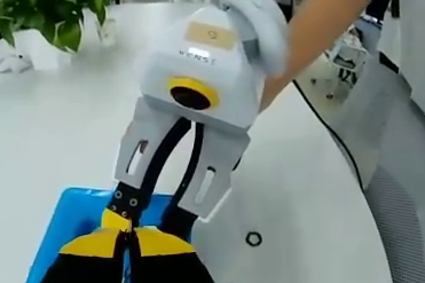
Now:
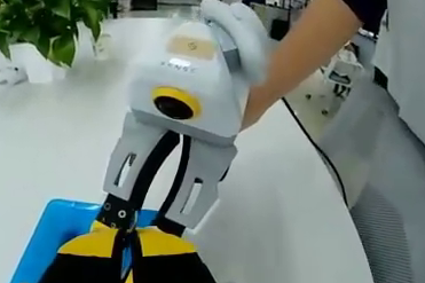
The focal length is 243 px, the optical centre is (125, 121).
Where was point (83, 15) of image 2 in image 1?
out of view
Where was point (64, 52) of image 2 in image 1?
[70, 37]
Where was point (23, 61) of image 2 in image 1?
[28, 48]
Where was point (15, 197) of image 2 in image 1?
[26, 187]
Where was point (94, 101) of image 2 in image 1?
[103, 86]
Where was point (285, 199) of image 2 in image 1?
[302, 182]
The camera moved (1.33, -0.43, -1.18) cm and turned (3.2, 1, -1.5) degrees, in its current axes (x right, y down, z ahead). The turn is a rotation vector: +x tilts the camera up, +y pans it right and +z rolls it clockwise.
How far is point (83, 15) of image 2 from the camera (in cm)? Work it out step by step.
In image 1: out of view, so can't triangulate
Depth ≈ 55.2 cm
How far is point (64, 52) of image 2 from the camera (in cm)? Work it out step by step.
In image 1: (70, 37)
Lens distortion: too large to triangulate
Depth ≈ 54.8 cm
